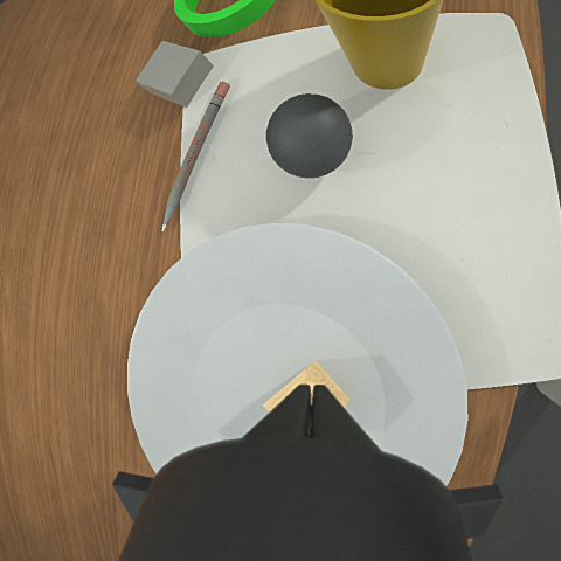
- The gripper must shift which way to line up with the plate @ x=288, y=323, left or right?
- Left
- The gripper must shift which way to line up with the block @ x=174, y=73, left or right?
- Left
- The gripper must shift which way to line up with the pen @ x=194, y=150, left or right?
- Left
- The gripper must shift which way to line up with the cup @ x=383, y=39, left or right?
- Right
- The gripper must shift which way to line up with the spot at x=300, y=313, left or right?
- Left
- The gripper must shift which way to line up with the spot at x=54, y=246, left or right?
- Left
